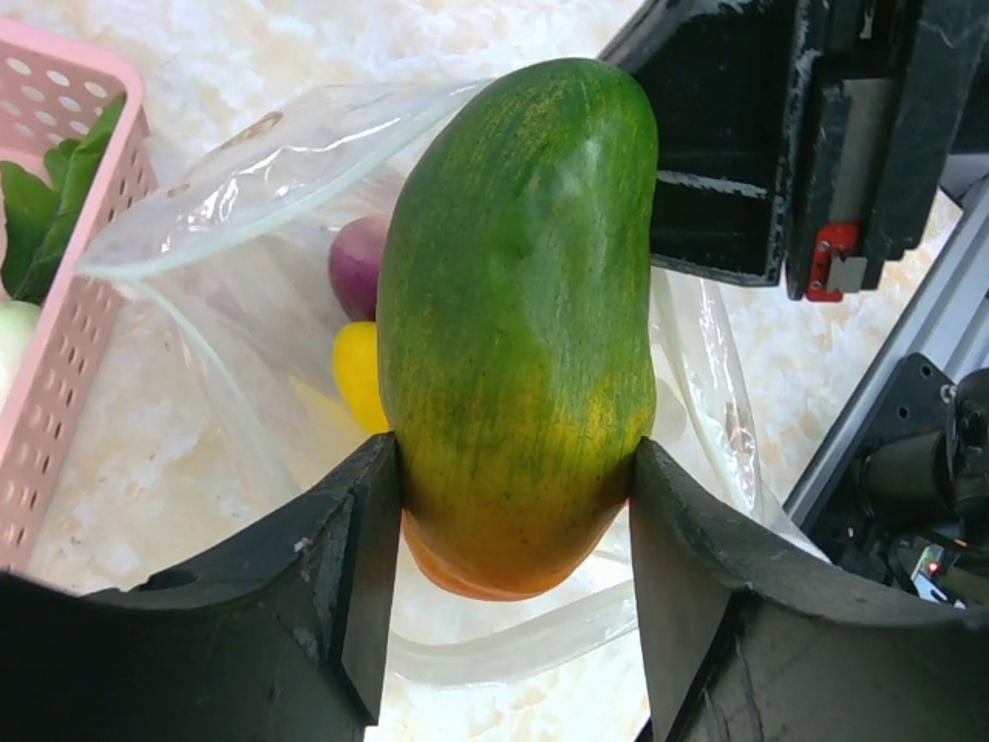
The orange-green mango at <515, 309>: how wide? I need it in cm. Measured across, the orange-green mango at <515, 309> comes to 5.5 cm.
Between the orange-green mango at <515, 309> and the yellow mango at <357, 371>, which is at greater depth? From the camera's viewpoint, the farther of the orange-green mango at <515, 309> and the yellow mango at <357, 371> is the yellow mango.
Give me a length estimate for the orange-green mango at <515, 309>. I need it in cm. Based on the photo, the length of the orange-green mango at <515, 309> is estimated at 10.6 cm.
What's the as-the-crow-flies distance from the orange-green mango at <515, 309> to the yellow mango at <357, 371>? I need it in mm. Going straight from the orange-green mango at <515, 309> to the yellow mango at <357, 371> covers 176 mm.
